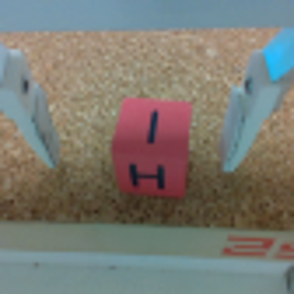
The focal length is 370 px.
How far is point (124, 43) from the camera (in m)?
0.25
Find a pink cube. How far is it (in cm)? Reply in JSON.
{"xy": [152, 141], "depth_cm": 15.7}
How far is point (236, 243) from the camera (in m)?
0.18
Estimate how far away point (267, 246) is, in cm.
18.4
